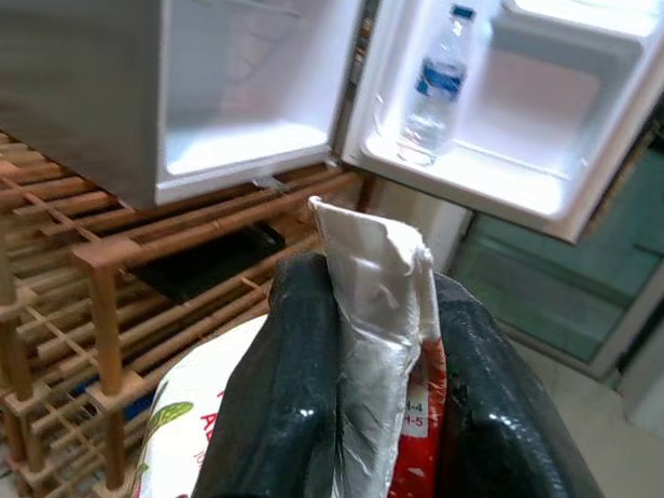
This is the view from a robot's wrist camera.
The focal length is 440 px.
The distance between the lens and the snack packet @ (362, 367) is 2.5 inches.
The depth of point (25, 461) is 29.8 inches.
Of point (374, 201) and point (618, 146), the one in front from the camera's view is point (618, 146).
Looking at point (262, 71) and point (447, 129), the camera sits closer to point (447, 129).
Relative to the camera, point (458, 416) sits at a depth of 2.3 inches.
